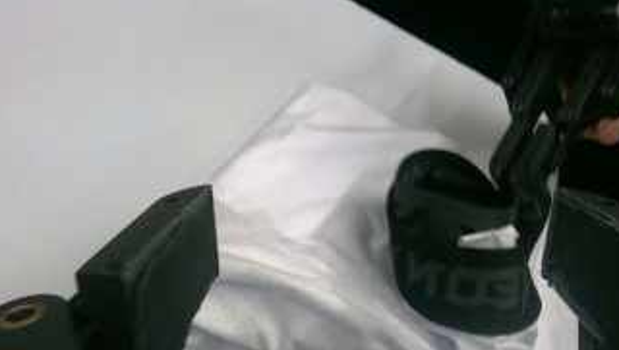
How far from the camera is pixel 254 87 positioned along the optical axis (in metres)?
0.28

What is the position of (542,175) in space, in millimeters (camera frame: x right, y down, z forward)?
(121, 0, 208)

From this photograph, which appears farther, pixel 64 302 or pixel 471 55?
pixel 471 55

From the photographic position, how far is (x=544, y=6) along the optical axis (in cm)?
22.3

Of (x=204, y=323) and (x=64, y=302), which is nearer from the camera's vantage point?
(x=64, y=302)

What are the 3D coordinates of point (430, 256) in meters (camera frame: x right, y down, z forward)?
(0.052, 0.035, 0.176)

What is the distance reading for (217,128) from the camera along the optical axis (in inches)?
9.57

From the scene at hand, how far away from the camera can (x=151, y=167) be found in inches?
8.21

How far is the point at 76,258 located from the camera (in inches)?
6.52

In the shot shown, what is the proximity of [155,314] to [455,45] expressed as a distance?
0.50 meters

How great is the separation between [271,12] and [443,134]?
0.18 meters

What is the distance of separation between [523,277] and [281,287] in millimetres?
108

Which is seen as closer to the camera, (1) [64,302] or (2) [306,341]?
(1) [64,302]

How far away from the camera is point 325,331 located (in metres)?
0.13

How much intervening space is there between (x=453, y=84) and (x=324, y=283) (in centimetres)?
31.1

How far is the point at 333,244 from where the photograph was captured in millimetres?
209

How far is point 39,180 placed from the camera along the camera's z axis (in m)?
0.18
